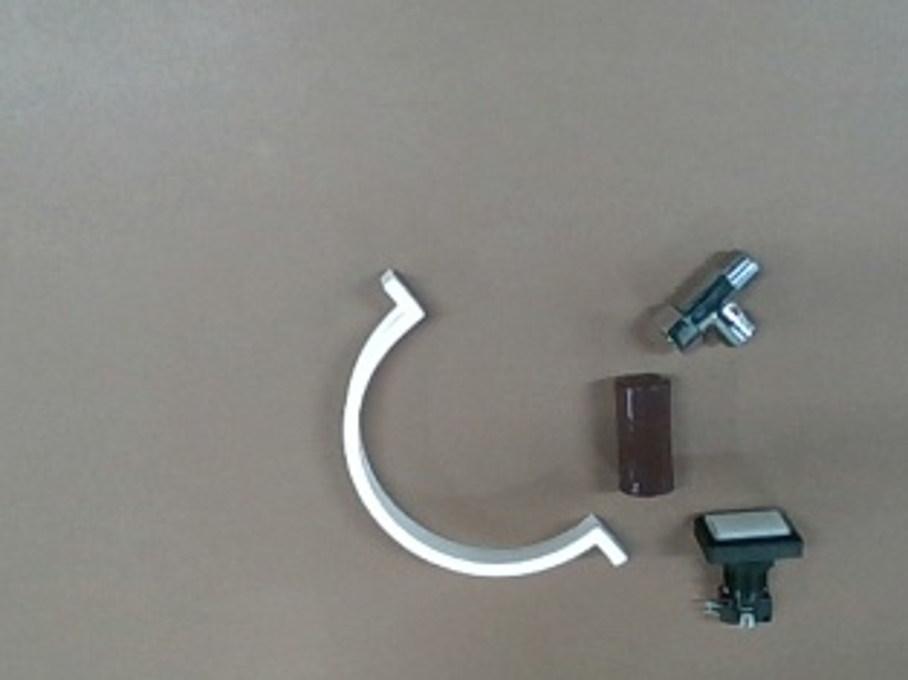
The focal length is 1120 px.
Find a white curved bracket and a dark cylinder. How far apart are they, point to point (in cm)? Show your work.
White curved bracket: at (588, 533), depth ≈ 60.0 cm
Dark cylinder: at (640, 397), depth ≈ 58.1 cm
Offset across the image ≈ 7.7 cm
Depth offset = 60.0 − 58.1 = 1.9 cm
Distance = √(offset across the image² + depth offset²) = √(7.7² + 1.9²) = 7.9 cm
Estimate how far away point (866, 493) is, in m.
0.616
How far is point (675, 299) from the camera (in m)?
0.595
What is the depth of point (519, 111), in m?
0.575
